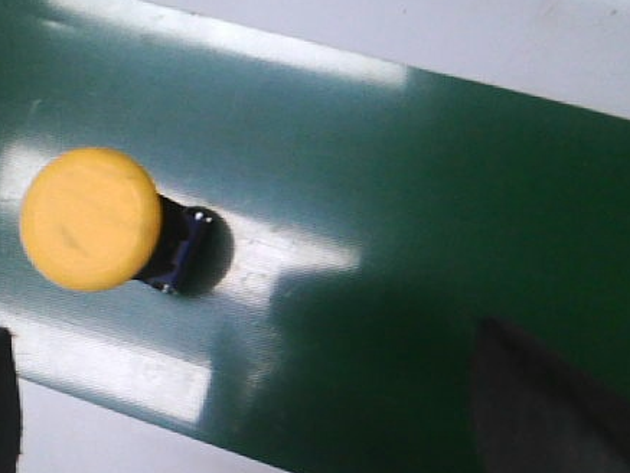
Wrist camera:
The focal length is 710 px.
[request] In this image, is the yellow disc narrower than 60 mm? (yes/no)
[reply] yes
